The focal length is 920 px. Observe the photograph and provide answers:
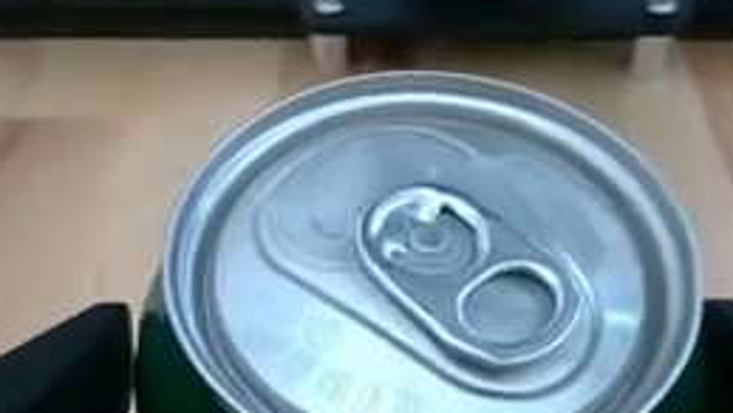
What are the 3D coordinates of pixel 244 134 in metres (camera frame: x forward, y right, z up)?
(0.101, -0.014, 0.008)

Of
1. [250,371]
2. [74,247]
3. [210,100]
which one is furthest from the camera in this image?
[210,100]

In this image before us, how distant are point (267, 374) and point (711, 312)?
0.052 meters

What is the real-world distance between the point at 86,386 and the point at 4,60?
0.849ft

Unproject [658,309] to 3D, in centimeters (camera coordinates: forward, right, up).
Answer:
(9.1, 2.9, -1.0)

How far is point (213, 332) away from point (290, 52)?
24.0 cm

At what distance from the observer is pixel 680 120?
29.4cm

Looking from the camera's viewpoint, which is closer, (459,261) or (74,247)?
(459,261)

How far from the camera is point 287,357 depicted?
3.38 inches

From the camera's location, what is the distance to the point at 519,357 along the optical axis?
0.281 ft

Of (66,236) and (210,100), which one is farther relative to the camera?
(210,100)

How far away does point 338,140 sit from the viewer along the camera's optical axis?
104 mm

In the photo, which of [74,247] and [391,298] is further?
[74,247]

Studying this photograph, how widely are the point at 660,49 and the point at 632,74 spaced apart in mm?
13

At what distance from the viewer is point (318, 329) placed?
8.8 centimetres

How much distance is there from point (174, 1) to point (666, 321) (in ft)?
0.847

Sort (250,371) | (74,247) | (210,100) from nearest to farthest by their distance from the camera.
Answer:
(250,371) < (74,247) < (210,100)

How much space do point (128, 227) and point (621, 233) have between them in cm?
19.1

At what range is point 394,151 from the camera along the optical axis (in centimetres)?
10.4

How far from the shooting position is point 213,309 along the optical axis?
0.090 m

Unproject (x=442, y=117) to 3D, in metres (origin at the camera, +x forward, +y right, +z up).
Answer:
(0.108, 0.009, 0.010)

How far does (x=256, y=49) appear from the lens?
321mm

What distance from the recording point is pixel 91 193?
273 mm
